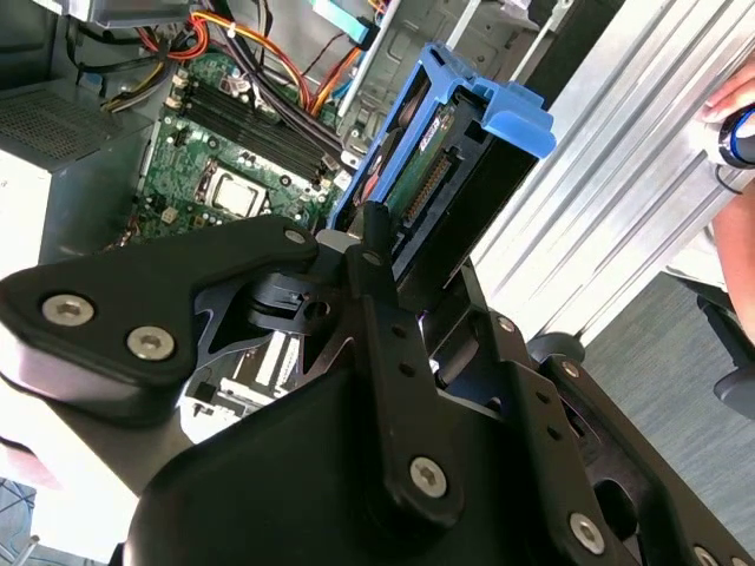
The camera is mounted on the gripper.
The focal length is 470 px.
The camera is 0.446 meters above the work surface.
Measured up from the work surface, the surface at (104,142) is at 0.079 meters.
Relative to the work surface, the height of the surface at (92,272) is 0.384 meters.
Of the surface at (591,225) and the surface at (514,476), the surface at (514,476) is higher.
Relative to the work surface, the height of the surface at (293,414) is 0.395 meters.
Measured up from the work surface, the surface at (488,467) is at 0.394 meters.
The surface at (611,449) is 0.379 meters above the work surface.
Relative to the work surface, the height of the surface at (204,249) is 0.366 meters.
